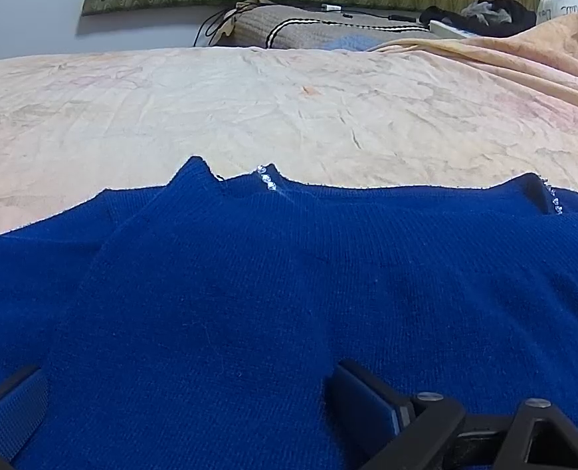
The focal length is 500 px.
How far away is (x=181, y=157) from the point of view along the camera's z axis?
298 mm

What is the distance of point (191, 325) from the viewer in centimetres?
15.1

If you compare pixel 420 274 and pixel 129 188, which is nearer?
pixel 420 274

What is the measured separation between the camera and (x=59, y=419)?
0.388 ft

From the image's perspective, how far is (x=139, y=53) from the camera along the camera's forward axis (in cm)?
55.1

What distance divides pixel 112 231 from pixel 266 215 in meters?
0.07

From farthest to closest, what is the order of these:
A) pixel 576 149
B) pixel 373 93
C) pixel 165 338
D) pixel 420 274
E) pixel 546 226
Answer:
pixel 373 93 → pixel 576 149 → pixel 546 226 → pixel 420 274 → pixel 165 338

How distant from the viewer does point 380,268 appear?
0.18m

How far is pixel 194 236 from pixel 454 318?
0.10 metres

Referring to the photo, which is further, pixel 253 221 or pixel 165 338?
pixel 253 221

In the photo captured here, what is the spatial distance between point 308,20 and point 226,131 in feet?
2.57

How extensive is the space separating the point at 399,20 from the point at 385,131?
1.09 metres

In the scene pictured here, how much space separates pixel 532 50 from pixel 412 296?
24.54 inches

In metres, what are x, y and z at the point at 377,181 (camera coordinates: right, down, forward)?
(0.053, -0.031, 0.292)

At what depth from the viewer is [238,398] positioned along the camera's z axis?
13.3 cm

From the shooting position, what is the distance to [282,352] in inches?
5.74

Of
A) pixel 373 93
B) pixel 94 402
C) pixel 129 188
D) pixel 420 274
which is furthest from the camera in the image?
pixel 373 93

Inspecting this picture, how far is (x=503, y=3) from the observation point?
106.0 cm

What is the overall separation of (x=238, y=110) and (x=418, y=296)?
0.842ft

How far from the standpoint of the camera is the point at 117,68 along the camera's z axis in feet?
1.61

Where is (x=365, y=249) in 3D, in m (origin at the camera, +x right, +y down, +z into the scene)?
(0.029, 0.005, 0.188)

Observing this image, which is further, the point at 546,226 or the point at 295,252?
the point at 546,226

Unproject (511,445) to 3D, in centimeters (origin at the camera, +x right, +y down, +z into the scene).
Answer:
(4.2, 3.7, 7.9)
